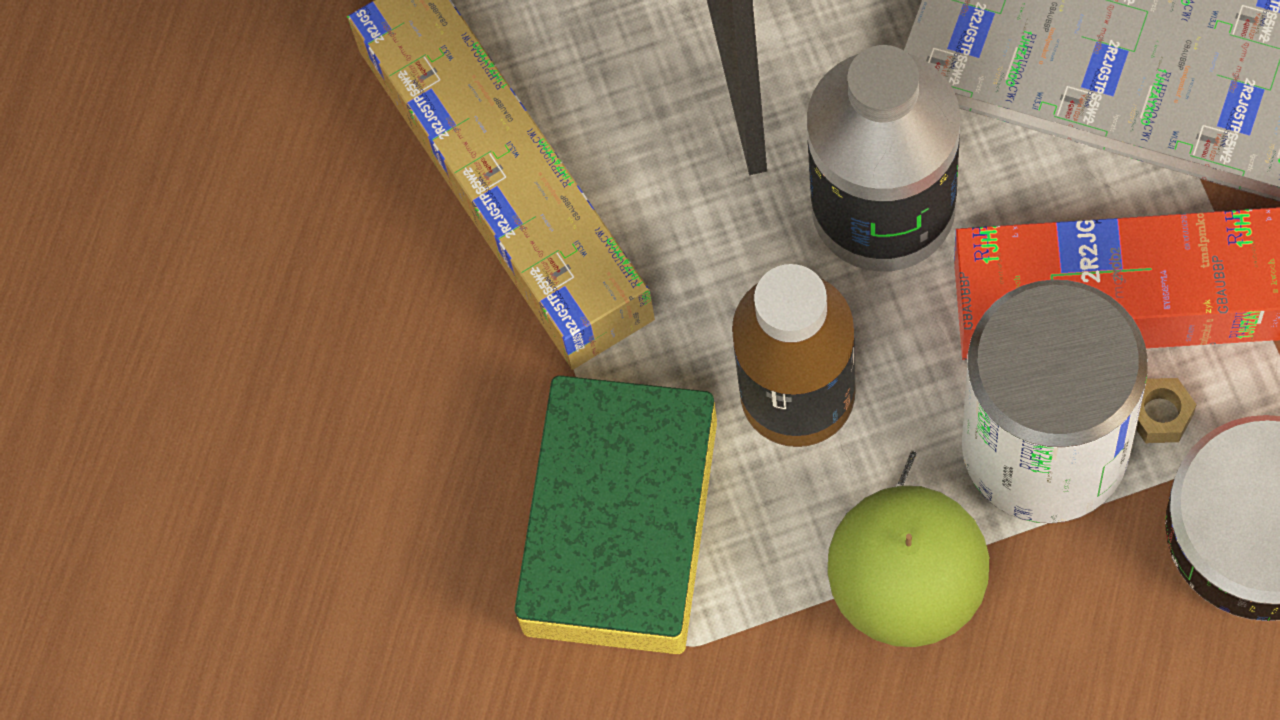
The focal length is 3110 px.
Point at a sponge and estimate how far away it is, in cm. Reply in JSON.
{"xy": [617, 514], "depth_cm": 135.3}
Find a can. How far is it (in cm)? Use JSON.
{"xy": [1052, 400], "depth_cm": 127.7}
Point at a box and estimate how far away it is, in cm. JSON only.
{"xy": [504, 174], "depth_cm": 141.0}
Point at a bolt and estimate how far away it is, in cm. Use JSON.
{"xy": [906, 469], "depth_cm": 138.3}
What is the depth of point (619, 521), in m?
1.352
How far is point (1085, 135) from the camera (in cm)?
143.0
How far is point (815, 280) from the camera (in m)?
1.298
